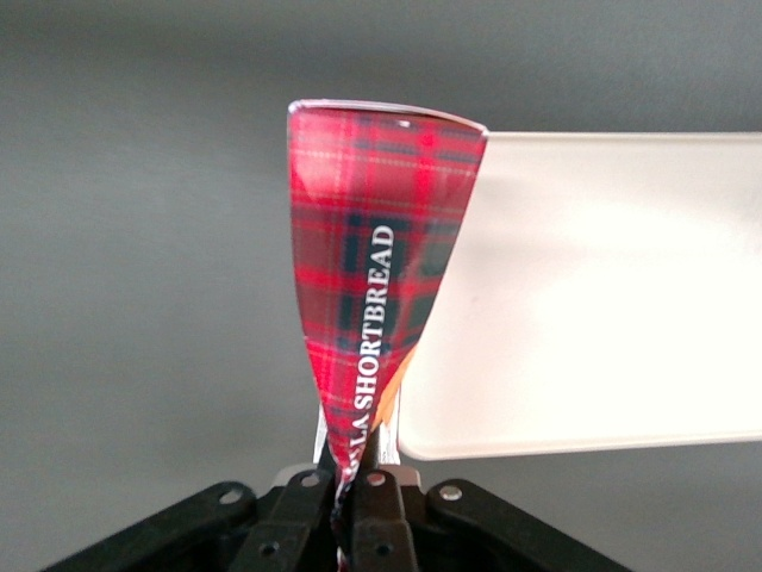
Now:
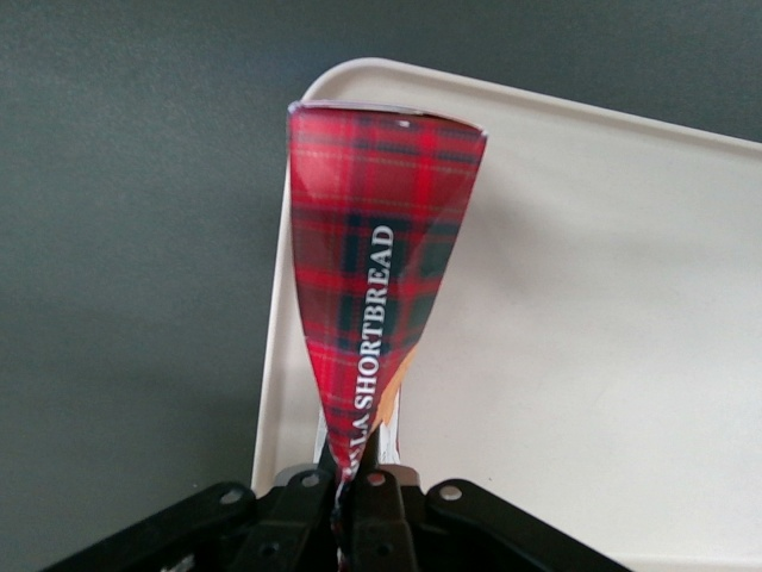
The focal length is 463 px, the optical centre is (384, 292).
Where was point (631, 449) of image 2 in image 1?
[637, 350]
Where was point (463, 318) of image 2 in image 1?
[505, 276]
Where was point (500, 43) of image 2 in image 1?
[497, 107]
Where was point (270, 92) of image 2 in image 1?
hidden
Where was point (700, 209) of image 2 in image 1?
[645, 181]
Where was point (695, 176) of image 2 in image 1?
[637, 161]
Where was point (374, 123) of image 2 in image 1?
moved
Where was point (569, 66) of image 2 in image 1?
[541, 112]
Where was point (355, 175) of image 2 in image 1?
moved
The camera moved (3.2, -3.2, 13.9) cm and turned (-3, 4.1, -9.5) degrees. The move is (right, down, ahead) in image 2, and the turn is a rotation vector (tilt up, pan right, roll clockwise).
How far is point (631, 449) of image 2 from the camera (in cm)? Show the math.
In image 1: (637, 350)
Lens distortion: small
Corrected for the turn = (637, 350) rotated by (3, -4.1, 9.5) degrees = (584, 361)
Parallax in y = 361 - 449 = -88 px
Pixels from centre = 361 - 292 = 69 px
Depth = (focal length · move down - pixels from centre · move ahead) / parallax = (463 · (-3.2) - 69 · 13.9) / (-88) = (-1481.6 - 959.1) / (-88) = -2440.7 / (-88) = 27.7 cm
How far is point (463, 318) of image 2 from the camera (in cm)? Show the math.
In image 1: (505, 276)
Lens distortion: small
Corrected for the turn = (505, 276) rotated by (3, -4.1, 9.5) degrees = (473, 269)
Parallax in y = 269 - 318 = -49 px
Pixels from centre = 269 - 292 = -23 px
Depth = (focal length · move down - pixels from centre · move ahead) / parallax = (463 · (-3.2) - (-23) · 13.9) / (-49) = (-1481.6 - (-319.7)) / (-49) = -1161.9 / (-49) = 23.7 cm
